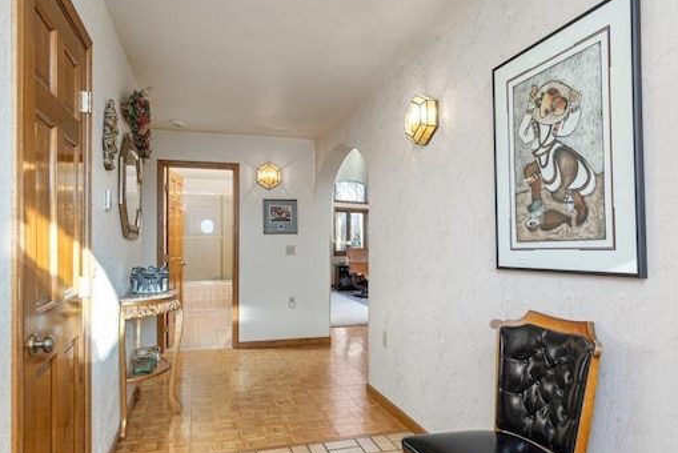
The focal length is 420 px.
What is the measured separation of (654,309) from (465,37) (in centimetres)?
164

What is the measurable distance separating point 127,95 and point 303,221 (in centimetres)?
255

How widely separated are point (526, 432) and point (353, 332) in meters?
4.19

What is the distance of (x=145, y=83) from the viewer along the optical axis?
329cm

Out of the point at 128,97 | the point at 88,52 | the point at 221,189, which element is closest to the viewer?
the point at 88,52

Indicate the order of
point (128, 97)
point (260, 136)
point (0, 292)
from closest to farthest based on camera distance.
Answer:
point (0, 292)
point (128, 97)
point (260, 136)

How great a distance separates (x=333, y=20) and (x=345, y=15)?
0.08m

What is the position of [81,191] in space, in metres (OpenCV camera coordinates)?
(-1.08, -0.15, 1.73)

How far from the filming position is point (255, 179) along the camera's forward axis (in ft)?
16.1

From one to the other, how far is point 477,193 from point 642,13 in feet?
3.19

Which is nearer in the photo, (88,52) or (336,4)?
(88,52)

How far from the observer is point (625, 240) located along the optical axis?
146 cm

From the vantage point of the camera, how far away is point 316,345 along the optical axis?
499 cm

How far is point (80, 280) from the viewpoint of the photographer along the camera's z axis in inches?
67.2

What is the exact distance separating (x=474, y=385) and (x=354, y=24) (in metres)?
2.08

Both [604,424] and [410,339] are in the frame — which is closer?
[604,424]

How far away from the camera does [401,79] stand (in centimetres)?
304

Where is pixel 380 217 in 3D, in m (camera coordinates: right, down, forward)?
(0.32, -0.06, 3.42)

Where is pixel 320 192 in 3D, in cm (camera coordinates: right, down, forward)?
(-23, -40, 505)

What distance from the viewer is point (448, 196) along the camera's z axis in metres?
2.47

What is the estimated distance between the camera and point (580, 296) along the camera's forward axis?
1.64 m

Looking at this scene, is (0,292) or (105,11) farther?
(105,11)

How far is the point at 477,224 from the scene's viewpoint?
7.30ft
